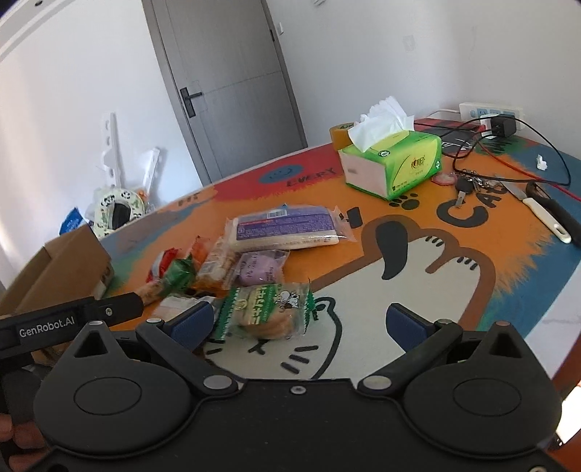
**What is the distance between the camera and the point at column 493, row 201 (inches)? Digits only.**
10.9

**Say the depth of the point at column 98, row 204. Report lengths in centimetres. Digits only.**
136.2

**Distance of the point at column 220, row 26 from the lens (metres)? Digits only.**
1.419

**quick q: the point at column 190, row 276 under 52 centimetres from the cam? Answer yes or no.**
Yes

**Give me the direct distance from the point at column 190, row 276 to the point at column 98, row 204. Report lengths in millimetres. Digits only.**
1606

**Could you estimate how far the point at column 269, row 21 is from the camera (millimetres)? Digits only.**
1492

